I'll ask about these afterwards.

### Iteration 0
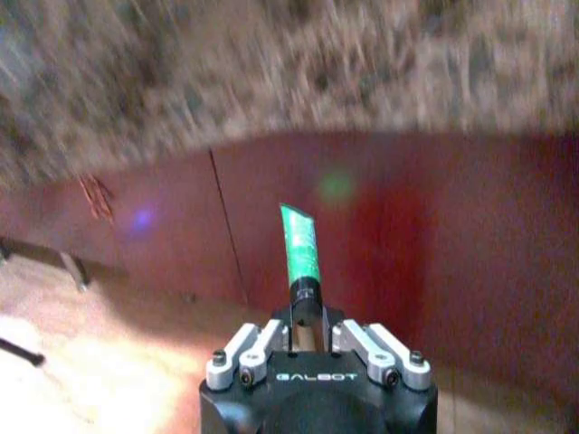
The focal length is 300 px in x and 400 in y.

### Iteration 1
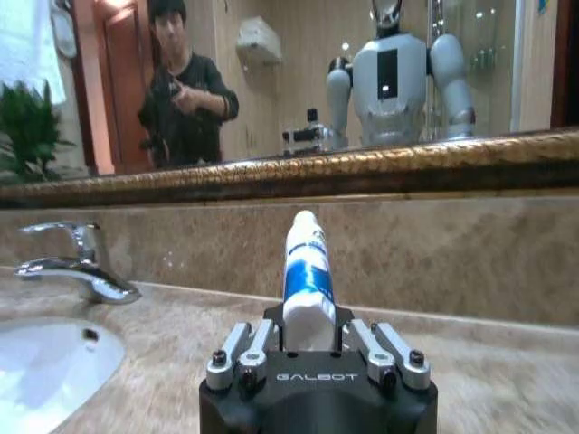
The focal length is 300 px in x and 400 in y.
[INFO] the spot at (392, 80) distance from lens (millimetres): 1101
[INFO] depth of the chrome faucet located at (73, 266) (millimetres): 515
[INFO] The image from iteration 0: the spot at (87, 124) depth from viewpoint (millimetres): 401
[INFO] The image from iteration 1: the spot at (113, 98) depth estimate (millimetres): 2263
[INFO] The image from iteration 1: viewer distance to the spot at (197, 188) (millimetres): 533
